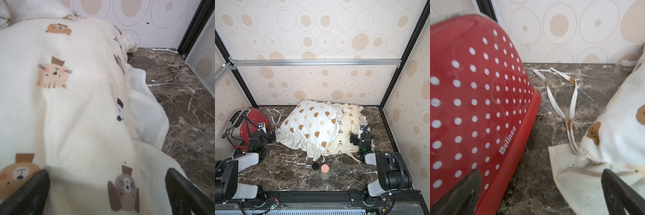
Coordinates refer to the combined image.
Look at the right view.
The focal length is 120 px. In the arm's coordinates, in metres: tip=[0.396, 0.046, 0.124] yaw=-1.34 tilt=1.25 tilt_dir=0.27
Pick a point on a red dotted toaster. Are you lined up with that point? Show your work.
Red dotted toaster: at (444, 111)
Going straight down, the gripper lands at: (550, 201)
Gap right in the image ≈ -0.081 m
Gap up in the image ≈ 0.041 m
Image right, in the arm's axes = (cos(yaw), sin(yaw)) = (cos(-1.34), sin(-1.34)) = (0.229, -0.973)
Image up, in the arm's axes = (-sin(yaw), cos(yaw)) = (0.973, 0.229)
Move = gap right · image right + gap up · image up = -0.081 · (0.229, -0.973) + 0.041 · (0.973, 0.229) = (0.021, 0.088) m
Goal = tip + move = (0.396, 0.046) + (0.021, 0.088) = (0.417, 0.134) m
Length of the move = √(0.021² + 0.088²) = 0.090 m
Lined up (within 0.02 m)? 0.090 ≥ 0.02, so no
